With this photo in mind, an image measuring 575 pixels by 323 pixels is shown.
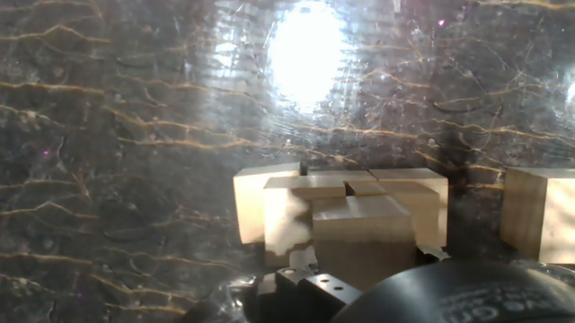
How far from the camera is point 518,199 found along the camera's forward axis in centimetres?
31.4

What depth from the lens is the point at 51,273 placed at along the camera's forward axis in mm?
357

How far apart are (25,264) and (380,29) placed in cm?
36.2

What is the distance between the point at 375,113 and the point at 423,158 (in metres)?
0.054

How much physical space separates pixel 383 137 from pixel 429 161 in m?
0.042

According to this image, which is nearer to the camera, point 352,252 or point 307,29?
point 352,252

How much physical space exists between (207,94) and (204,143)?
40 millimetres

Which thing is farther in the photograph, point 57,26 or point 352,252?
point 57,26

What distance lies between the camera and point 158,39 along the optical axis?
0.328 m

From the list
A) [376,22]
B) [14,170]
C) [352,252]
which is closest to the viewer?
[352,252]

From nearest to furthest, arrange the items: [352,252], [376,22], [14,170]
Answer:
[352,252] < [376,22] < [14,170]

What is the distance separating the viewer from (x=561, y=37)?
12.55 inches

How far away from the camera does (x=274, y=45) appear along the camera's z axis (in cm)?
32.6

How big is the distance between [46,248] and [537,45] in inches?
17.35

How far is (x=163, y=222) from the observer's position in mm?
348

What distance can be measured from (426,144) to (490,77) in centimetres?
7.1

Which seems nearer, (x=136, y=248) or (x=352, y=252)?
(x=352, y=252)

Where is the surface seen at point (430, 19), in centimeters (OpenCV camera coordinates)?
(10.8, -11.4, 32.0)

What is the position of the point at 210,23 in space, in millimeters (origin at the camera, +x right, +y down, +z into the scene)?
(-66, -112, 325)

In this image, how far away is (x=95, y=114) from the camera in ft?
1.107

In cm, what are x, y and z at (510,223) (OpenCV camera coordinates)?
(17.3, 4.8, 32.6)

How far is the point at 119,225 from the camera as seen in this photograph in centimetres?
35.0

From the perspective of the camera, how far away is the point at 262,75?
330 mm
